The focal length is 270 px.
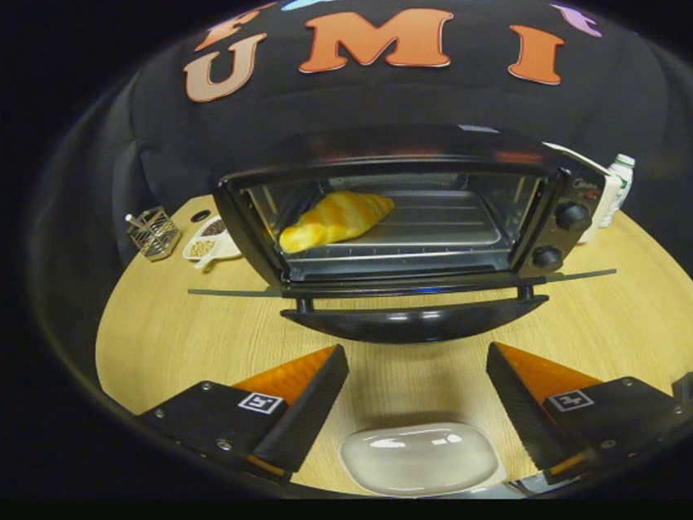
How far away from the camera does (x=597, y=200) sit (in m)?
0.171

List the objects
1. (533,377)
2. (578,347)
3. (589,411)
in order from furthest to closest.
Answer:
(578,347) → (533,377) → (589,411)

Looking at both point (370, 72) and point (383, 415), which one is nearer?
point (383, 415)

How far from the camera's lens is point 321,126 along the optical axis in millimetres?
618

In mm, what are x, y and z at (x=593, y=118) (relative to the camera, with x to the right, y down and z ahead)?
(666, -492, 416)

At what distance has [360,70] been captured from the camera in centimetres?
48.2

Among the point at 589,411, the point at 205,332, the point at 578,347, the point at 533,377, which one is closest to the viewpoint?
the point at 589,411

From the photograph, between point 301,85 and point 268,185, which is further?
point 301,85

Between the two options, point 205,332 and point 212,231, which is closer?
point 205,332

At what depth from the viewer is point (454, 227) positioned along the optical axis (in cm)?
30.4

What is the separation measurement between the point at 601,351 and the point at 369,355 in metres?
0.285

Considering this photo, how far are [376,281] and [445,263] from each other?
0.084 meters

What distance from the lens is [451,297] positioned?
1.021ft

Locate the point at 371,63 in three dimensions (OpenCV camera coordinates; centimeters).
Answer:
(1.5, -52.6, 47.0)

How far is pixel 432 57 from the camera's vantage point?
42.9 cm

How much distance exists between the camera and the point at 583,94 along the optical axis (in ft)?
1.215

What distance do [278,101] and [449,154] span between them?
58.6 cm

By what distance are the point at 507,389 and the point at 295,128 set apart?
29.15 inches

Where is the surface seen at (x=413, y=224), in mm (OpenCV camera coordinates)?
(81, -50, 320)

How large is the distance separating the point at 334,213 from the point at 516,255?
0.216 metres

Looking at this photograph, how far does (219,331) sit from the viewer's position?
0.327 metres

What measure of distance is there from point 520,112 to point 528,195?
515 millimetres

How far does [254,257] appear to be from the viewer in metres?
0.281
